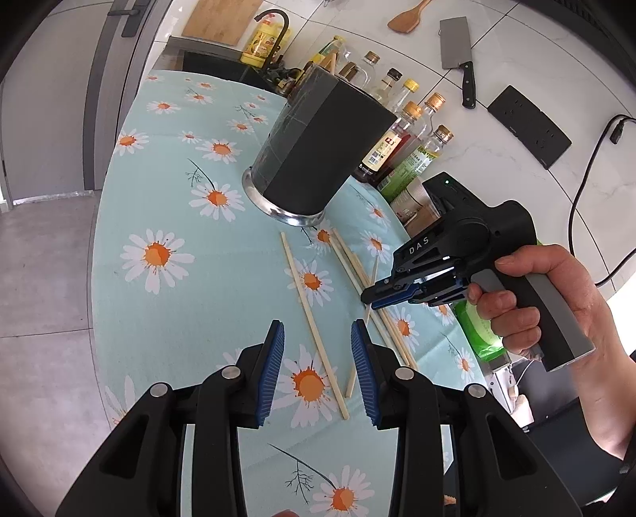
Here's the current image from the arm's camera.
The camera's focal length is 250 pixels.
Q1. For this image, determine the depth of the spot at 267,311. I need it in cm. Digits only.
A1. 19.8

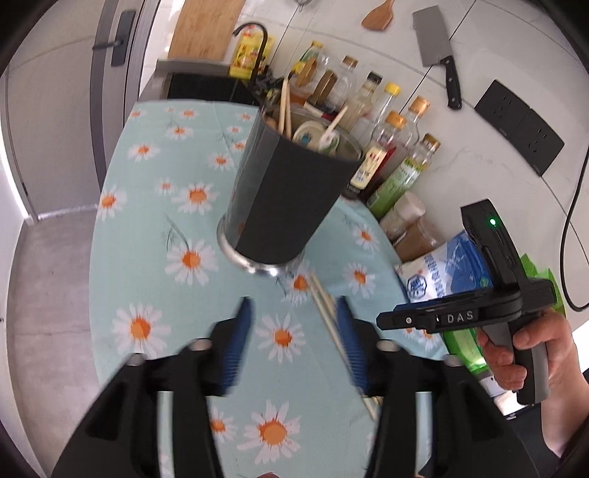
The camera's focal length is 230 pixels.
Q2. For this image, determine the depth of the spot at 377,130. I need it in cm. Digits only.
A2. 35.0

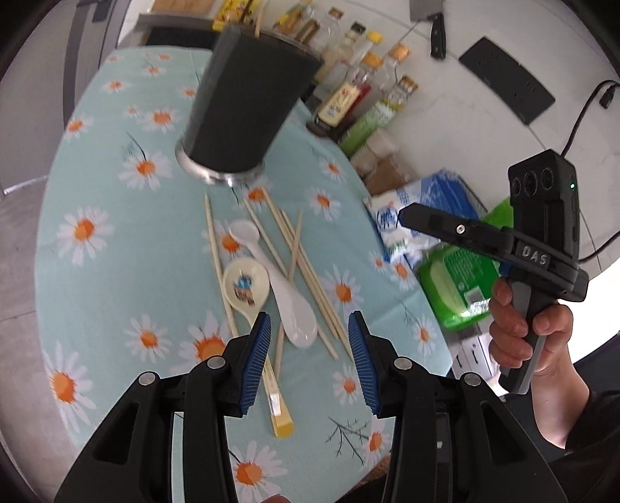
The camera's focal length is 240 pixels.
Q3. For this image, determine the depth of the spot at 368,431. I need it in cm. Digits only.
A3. 19.3

